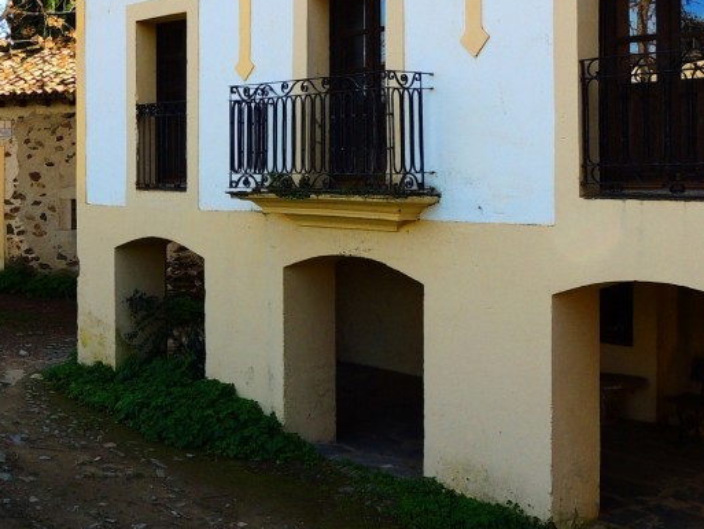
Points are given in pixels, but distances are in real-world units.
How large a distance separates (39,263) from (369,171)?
1149 cm

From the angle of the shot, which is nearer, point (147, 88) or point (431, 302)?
point (431, 302)

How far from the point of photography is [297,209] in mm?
8202

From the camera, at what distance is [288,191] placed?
8067mm

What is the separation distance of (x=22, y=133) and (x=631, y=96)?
13.1 metres

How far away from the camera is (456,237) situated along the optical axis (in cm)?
753

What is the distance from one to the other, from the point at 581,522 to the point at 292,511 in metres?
2.06

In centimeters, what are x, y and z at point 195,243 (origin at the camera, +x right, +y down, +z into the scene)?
(-153, -20, 978)

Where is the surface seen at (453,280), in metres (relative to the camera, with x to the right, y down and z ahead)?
(0.74, 0.11, 7.58)

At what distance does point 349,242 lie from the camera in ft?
27.1

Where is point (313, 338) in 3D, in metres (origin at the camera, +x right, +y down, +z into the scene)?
(-0.35, 0.66, 9.18)

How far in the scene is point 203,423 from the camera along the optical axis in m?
9.22

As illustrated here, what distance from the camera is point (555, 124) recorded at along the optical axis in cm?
680

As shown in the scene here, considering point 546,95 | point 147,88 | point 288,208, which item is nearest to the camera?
point 546,95

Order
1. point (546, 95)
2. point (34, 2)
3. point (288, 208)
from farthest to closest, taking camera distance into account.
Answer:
point (34, 2)
point (288, 208)
point (546, 95)

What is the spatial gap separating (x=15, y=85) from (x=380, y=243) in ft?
37.9

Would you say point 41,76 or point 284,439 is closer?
point 284,439

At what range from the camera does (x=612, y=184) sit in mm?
6818

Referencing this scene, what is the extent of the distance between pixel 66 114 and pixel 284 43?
9410mm

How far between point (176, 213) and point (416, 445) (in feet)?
10.5

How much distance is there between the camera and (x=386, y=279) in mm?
12271

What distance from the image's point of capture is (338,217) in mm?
8059

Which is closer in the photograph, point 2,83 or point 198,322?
point 198,322
